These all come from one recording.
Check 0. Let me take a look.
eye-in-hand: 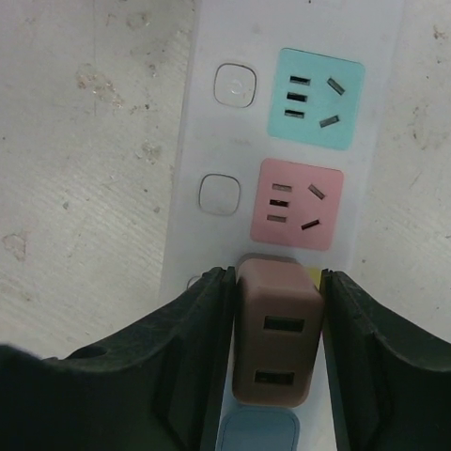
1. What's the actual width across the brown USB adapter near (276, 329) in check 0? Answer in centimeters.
2.6 centimetres
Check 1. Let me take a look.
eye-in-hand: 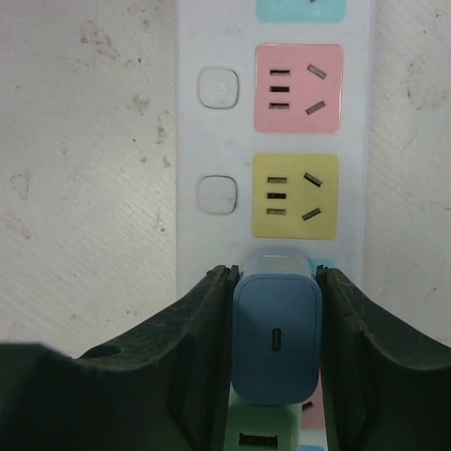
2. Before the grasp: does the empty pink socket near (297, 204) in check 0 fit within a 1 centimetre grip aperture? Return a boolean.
false
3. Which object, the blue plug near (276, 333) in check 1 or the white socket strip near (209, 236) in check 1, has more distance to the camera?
the white socket strip
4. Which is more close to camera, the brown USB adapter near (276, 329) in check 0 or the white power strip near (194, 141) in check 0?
the brown USB adapter
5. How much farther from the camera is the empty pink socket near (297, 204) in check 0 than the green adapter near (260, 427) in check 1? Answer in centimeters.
3.3 centimetres
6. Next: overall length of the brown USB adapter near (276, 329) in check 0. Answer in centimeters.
4.7 centimetres
